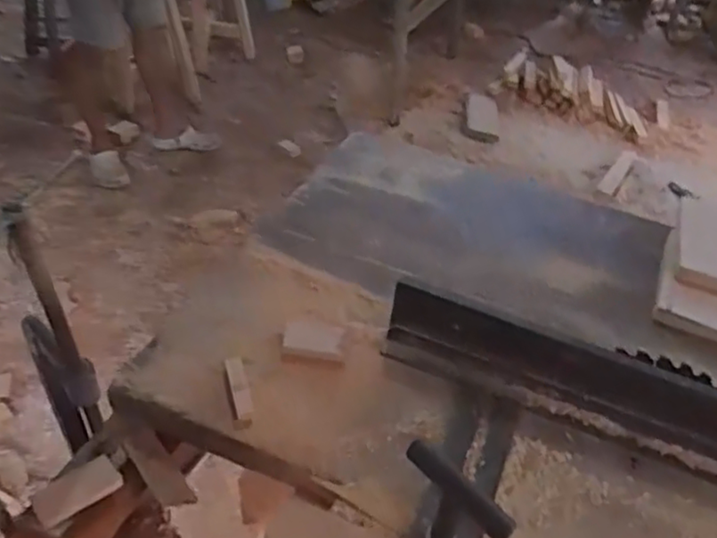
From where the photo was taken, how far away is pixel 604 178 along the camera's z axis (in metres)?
2.495

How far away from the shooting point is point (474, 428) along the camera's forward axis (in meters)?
0.661

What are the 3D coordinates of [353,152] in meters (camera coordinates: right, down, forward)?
(-0.007, -0.178, 1.009)

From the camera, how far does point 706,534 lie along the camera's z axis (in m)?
0.587

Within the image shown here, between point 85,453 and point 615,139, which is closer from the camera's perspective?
point 85,453

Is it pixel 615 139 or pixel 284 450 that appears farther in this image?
pixel 615 139

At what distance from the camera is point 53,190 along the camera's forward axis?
2159 mm

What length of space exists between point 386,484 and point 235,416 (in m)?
0.160

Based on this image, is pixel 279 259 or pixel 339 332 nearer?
pixel 339 332

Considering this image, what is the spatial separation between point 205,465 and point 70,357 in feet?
3.199

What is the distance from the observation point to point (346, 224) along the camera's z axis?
915mm

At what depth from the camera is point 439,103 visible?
9.185 feet

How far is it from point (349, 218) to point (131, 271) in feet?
4.018

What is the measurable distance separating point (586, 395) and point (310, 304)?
319 millimetres

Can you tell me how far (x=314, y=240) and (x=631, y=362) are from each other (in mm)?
444

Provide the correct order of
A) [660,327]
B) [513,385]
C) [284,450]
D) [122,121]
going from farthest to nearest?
[122,121], [660,327], [513,385], [284,450]

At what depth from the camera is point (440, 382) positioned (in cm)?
70.9

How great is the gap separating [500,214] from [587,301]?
0.220 m

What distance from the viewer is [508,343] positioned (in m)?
0.680

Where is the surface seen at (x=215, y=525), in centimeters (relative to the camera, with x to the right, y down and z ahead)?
(-28.0, 50.7, 131.4)

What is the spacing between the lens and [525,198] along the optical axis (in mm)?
990

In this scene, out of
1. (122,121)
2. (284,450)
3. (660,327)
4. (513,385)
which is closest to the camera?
(284,450)

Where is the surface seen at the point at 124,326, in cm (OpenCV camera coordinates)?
(-64.5, 15.9, 186.4)
